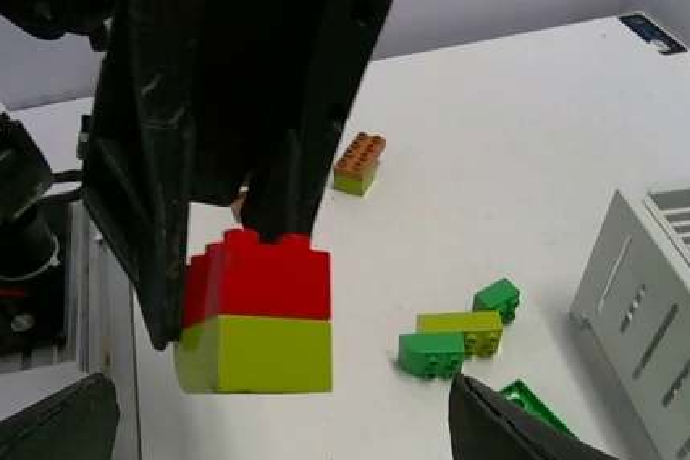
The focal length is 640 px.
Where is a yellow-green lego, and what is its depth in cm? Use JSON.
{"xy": [231, 354], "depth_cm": 15.6}
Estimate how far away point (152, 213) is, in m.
0.19
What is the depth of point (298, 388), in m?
0.16
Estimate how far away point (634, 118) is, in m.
0.69
